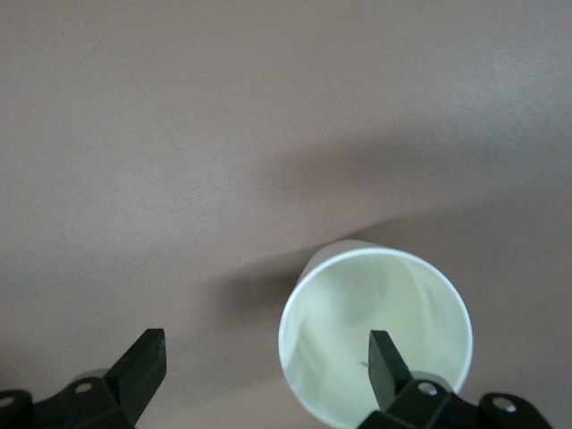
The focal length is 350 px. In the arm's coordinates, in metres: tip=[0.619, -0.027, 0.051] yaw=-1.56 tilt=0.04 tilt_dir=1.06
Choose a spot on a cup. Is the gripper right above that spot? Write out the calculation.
Cup: pixel (356, 288)
Going straight down, the gripper lands at: (275, 309)
Gap right in the image ≈ 0.051 m
Gap up in the image ≈ 0.013 m
Image right, in the arm's axes = (cos(yaw), sin(yaw)) = (cos(-1.56), sin(-1.56)) = (0.011, -1.000)
Image up, in the arm's axes = (-sin(yaw), cos(yaw)) = (1.000, 0.011)
Move = gap right · image right + gap up · image up = 0.051 · (0.011, -1.000) + 0.013 · (1.000, 0.011) = (0.014, -0.051) m
Goal = tip + move = (0.619, -0.027) + (0.014, -0.051) = (0.633, -0.078) m
Length of the move = √(0.014² + (-0.051)²) = 0.053 m
Lined up (within 0.02 m)? 0.053 ≥ 0.02, so no
